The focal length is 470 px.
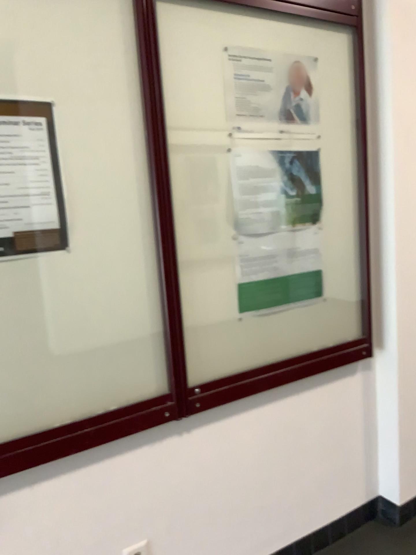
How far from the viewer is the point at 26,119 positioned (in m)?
1.24

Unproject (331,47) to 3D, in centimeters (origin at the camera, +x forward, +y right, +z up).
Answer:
(179, 47, 88)

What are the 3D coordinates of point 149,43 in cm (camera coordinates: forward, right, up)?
(137, -17, 68)

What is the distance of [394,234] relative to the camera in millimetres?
1928

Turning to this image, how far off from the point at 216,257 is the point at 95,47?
29.0 inches

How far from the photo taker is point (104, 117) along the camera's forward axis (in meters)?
1.35

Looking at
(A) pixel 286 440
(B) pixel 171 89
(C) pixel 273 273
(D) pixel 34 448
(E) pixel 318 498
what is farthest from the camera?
(E) pixel 318 498

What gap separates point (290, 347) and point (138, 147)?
0.94 meters

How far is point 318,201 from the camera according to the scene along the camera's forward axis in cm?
181

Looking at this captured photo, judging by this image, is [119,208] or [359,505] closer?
[119,208]

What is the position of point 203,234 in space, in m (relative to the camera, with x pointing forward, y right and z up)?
(1.57, -0.02, 0.14)

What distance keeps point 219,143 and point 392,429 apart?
1.45m

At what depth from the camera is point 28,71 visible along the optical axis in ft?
4.06

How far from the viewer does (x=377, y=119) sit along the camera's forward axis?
1882 millimetres

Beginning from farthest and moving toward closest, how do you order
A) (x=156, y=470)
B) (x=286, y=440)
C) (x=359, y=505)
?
(x=359, y=505), (x=286, y=440), (x=156, y=470)

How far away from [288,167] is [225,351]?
71 cm

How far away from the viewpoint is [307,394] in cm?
191

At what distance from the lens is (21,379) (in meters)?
1.30

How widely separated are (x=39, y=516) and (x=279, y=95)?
1.58 m

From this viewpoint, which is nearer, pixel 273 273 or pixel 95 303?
pixel 95 303

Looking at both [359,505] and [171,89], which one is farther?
[359,505]

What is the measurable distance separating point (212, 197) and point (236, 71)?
432mm

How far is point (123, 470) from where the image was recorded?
4.92 feet
